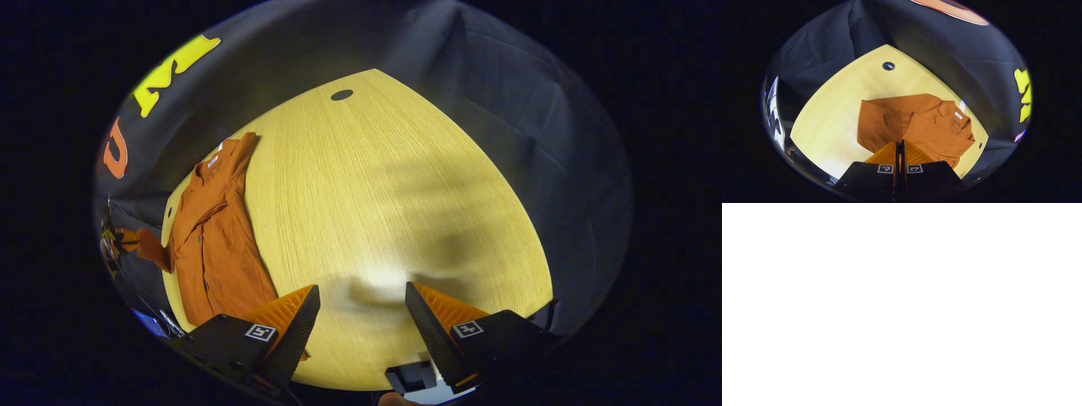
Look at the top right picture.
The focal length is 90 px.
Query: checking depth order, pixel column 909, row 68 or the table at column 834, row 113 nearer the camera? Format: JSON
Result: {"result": "table at column 834, row 113"}
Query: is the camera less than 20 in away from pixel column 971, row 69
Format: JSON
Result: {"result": true}
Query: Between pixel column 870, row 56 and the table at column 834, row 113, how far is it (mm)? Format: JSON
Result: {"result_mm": 319}
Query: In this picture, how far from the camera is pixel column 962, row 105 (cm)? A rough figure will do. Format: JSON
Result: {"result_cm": 38}
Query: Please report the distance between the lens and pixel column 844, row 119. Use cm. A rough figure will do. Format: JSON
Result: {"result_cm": 26}
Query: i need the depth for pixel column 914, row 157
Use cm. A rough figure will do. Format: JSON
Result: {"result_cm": 9}
